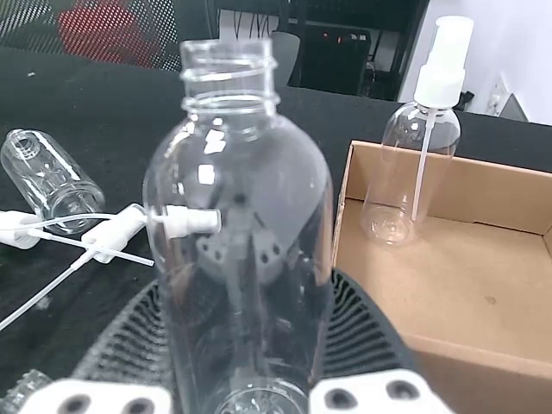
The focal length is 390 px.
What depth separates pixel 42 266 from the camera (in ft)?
0.819

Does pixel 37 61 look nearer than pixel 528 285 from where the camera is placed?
No

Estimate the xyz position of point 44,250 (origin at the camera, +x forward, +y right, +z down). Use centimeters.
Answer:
(25.9, -14.9, 3.2)

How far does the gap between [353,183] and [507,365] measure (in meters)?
0.178

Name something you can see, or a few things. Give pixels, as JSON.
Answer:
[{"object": "uncapped bottle", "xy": [238, 190]}]

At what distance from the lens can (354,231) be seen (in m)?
0.312

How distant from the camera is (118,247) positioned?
25.1 cm

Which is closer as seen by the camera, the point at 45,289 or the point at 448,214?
the point at 45,289

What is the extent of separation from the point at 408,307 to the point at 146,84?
0.373 metres

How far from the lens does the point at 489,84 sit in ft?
3.902

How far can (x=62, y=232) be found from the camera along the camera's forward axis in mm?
263

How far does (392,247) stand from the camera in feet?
0.965

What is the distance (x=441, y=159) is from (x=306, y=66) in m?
1.418

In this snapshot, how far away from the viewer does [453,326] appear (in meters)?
0.252

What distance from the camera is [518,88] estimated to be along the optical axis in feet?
3.349

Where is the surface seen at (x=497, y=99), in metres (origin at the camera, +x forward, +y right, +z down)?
(1.128, 0.650, -0.294)

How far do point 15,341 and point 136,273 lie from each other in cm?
7.2

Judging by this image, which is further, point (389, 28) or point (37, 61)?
point (389, 28)
